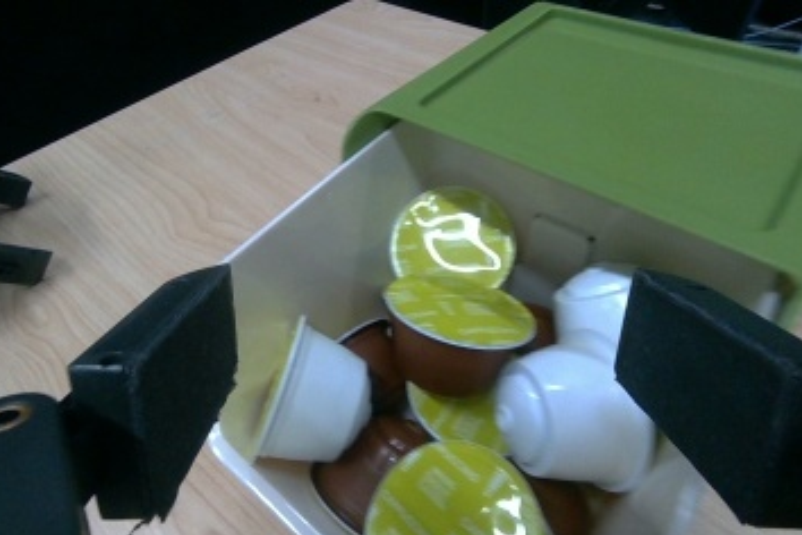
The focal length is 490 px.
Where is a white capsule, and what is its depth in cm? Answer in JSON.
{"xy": [320, 397], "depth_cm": 15.7}
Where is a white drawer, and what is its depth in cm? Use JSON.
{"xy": [288, 257], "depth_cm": 17.6}
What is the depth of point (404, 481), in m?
0.15
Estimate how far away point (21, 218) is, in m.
0.36
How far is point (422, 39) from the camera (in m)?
0.51
